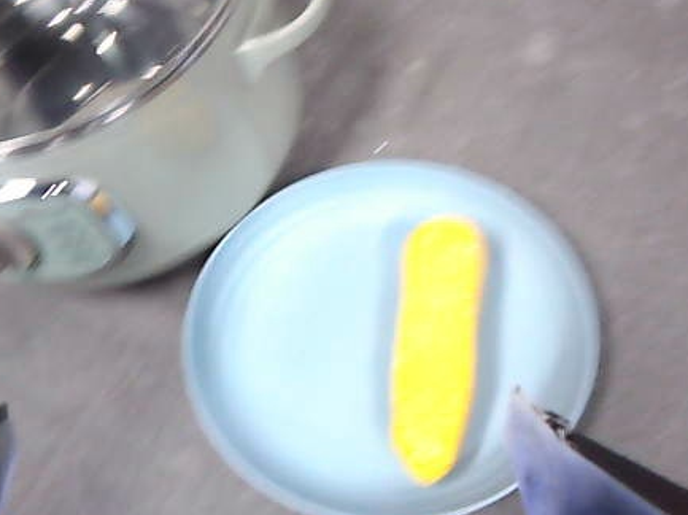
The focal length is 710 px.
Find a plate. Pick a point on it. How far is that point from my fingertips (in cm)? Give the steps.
Where the fingertips would meet: pixel (266, 422), depth: about 13.4 cm
Plate: pixel (288, 336), depth: about 38.4 cm
Ahead = object depth - fingertip depth = 38.4 - 13.4 = 25.0 cm
Right of the fingertips: about 1.2 cm
Down from the fingertips: about 0.2 cm
Distance = sqrt(ahead^2 + right^2 + down^2) = sqrt(25.0^2 + 1.2^2 + 0.2^2) = 25.0 cm
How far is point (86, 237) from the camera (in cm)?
35.0
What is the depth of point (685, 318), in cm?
34.9
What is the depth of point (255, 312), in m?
0.394
